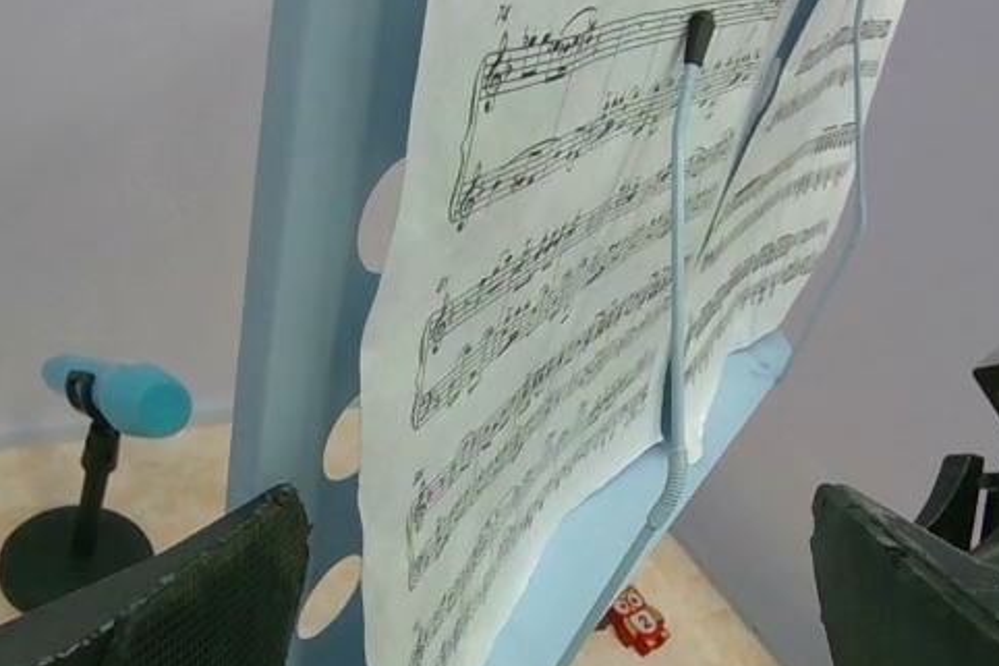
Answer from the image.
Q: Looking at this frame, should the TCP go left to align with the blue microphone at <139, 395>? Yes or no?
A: Yes
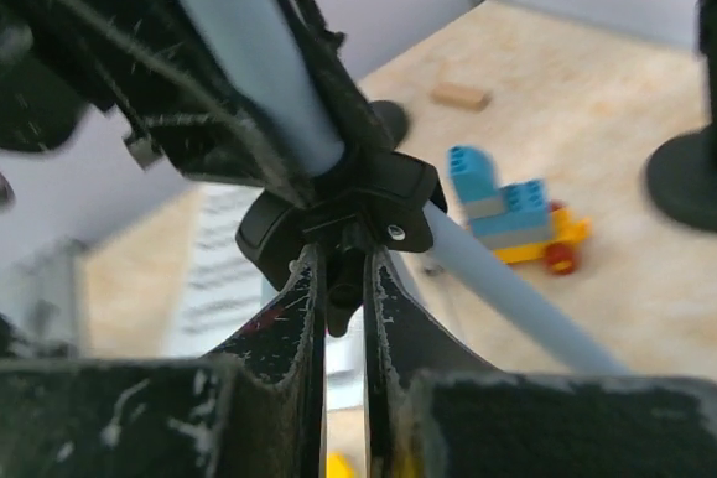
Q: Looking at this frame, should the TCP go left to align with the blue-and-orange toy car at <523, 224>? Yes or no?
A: No
